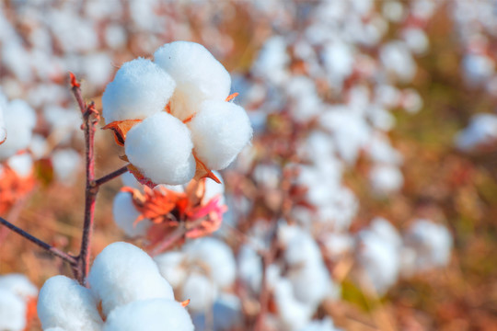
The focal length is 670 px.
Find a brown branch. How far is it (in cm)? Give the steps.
Position in the image: (110, 176)
Edge pixels: (95, 184), (127, 167)
Span in pixels = √((127 − 95)² + (184 − 167)²) = 36 px
True span ≈ 1.7 cm
Distance = focal length × true span / span in pixels = 670 × 1.7 / 36 = 31.6 cm
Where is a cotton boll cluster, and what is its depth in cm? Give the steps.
Position in the image: (183, 117)
Edge pixels: (130, 62), (225, 166)
Span in pixels = √((225 − 130)² + (166 − 62)²) = 141 px
True span ≈ 6.3 cm
Distance = focal length × true span / span in pixels = 670 × 6.3 / 141 = 29.9 cm
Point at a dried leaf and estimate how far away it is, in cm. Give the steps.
Position in the image: (121, 129)
Edge pixels: (114, 134), (142, 119)
Span in pixels = √((142 − 114)² + (134 − 119)²) = 32 px
True span ≈ 1.4 cm
Distance = focal length × true span / span in pixels = 670 × 1.4 / 32 = 29.3 cm
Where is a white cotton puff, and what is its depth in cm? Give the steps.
Position in the image: (126, 277)
Edge pixels: (90, 270), (170, 286)
Span in pixels = √((170 − 90)² + (286 − 270)²) = 82 px
True span ≈ 3.5 cm
Distance = focal length × true span / span in pixels = 670 × 3.5 / 82 = 28.6 cm
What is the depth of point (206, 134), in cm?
29.4
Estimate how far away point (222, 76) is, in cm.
30.3
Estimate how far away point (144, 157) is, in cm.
28.8
